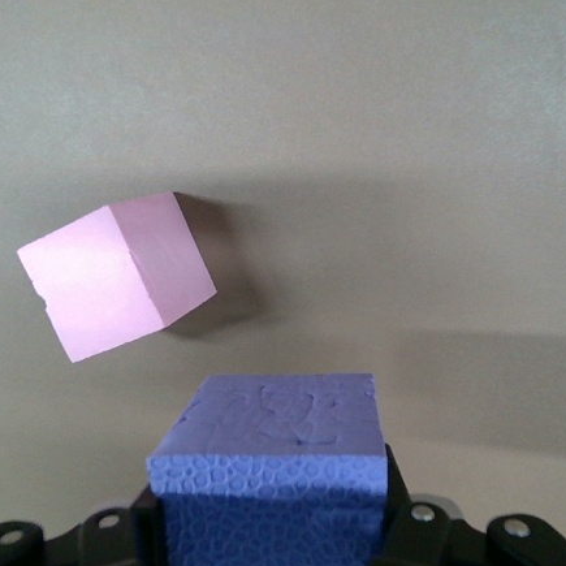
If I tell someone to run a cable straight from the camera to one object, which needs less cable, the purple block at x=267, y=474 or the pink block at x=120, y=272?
the purple block
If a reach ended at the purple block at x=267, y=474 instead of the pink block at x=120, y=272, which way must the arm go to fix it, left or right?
left
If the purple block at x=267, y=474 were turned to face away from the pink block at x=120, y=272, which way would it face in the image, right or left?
right
